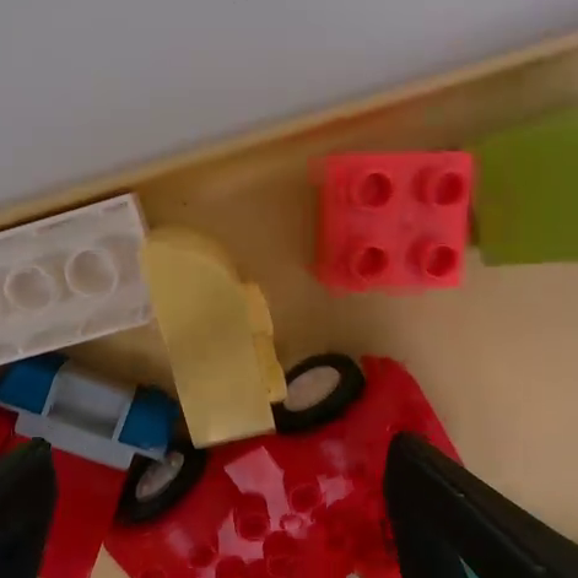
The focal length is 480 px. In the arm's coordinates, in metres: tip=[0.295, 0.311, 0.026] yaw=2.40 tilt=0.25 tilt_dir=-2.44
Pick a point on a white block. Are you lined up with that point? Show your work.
White block: at (23, 285)
Going straight down, the gripper lands at: (218, 418)
Gap right in the picture ≈ -0.050 m
Gap up in the picture ≈ 0.028 m
Picture right, in the arm's axes = (cos(yaw), sin(yaw)) = (cos(2.40), sin(2.40)) = (-0.737, 0.675)
Picture up, in the arm's axes = (-sin(yaw), cos(yaw)) = (-0.675, -0.737)
Move = gap right × picture right + gap up × picture up = -0.050 × (-0.737, 0.675) + 0.028 × (-0.675, -0.737) = (0.018, -0.054) m
New position = tip + move = (0.295, 0.311) + (0.018, -0.054) = (0.313, 0.257) m
Length of the move = √(0.018² + (-0.054)²) = 0.057 m
Lined up (within 0.02 m)? 0.057 ≥ 0.02, so no
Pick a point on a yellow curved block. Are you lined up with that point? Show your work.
Yellow curved block: at (205, 339)
Going straight down, the gripper lands at: (218, 418)
Gap right in the picture ≈ -0.003 m
Gap up in the picture ≈ 0.020 m
Picture right, in the arm's axes = (cos(yaw), sin(yaw)) = (cos(2.40), sin(2.40)) = (-0.737, 0.675)
Picture up, in the arm's axes = (-sin(yaw), cos(yaw)) = (-0.675, -0.737)
Move = gap right × picture right + gap up × picture up = -0.003 × (-0.737, 0.675) + 0.020 × (-0.675, -0.737) = (-0.011, -0.017) m
New position = tip + move = (0.295, 0.311) + (-0.011, -0.017) = (0.284, 0.294) m
Length of the move = √((-0.011)² + (-0.017)²) = 0.02025 m
Lined up (within 0.02 m)? 0.02025 ≥ 0.02, so no
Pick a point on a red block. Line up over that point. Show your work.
Red block: at (395, 220)
Going straight down, the gripper lands at: (218, 418)
Gap right in the picture ≈ 0.042 m
Gap up in the picture ≈ 0.046 m
Picture right, in the arm's axes = (cos(yaw), sin(yaw)) = (cos(2.40), sin(2.40)) = (-0.737, 0.675)
Picture up, in the arm's axes = (-sin(yaw), cos(yaw)) = (-0.675, -0.737)
Move = gap right × picture right + gap up × picture up = 0.042 × (-0.737, 0.675) + 0.046 × (-0.675, -0.737) = (-0.062, -0.006) m
New position = tip + move = (0.295, 0.311) + (-0.062, -0.006) = (0.233, 0.305) m
Length of the move = √((-0.062)² + (-0.006)²) = 0.062 m
Lined up before moving (within 0.02 m)? 0.062 ≥ 0.02, so no
